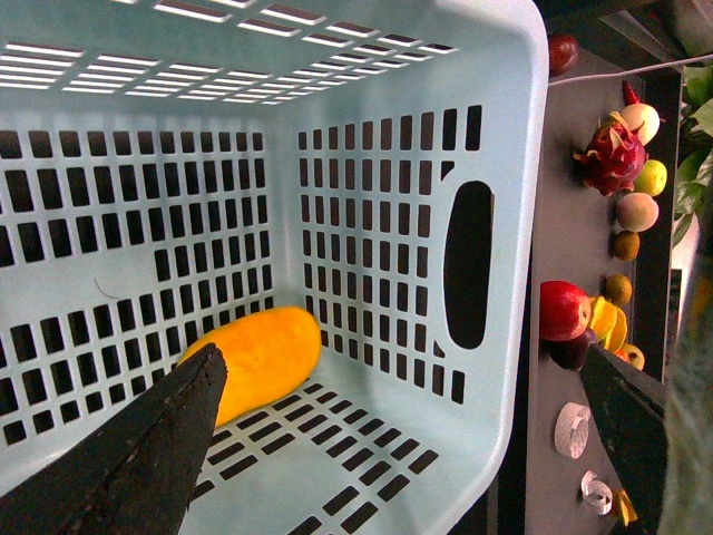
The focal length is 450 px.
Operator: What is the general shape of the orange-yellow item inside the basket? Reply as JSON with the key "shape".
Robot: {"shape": "elongated oval"}
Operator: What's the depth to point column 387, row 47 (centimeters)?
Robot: Point column 387, row 47 sits about 21.5 centimetres away.
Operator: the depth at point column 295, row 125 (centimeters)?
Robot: 33.9 centimetres.
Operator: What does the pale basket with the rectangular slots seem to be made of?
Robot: Plastic
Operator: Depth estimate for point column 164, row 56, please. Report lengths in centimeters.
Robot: 19.4 centimetres, roughly.
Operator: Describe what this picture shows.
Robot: A gripper's dark fingers reach toward a pale slotted basket with one fruit-like object in it, while assorted fruit-like items sit on a dark surface outside.
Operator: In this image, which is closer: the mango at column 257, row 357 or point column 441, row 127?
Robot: Point column 441, row 127 is nearer the lens.
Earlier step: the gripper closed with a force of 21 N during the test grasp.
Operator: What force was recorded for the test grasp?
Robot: 21 N
